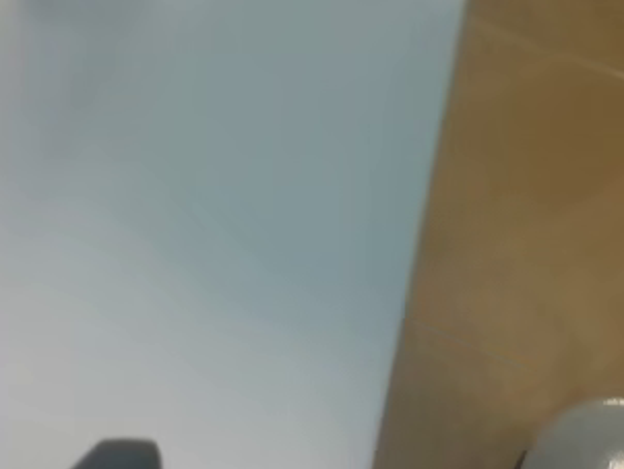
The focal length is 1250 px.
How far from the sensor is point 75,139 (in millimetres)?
240

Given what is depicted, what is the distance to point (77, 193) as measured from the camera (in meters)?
0.236

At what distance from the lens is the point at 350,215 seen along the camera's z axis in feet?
0.806

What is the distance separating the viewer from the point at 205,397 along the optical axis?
0.229 meters

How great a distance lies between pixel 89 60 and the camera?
0.809 ft

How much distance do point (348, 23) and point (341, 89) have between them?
0.016m

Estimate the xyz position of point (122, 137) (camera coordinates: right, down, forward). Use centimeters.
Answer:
(-3.6, -1.9, 24.2)

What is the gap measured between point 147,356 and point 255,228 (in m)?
0.032

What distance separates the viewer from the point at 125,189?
0.784 feet

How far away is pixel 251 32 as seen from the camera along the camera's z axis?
257 mm

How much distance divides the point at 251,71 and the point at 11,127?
48mm

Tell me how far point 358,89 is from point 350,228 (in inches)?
1.21

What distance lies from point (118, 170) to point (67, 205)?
0.038 ft

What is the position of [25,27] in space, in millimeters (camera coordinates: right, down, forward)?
(-55, -40, 246)

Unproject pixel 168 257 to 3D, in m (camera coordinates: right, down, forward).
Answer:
(-0.027, 0.004, 0.237)

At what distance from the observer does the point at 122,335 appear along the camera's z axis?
0.755 ft

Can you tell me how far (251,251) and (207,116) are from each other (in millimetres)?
29

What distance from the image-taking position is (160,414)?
0.744 ft
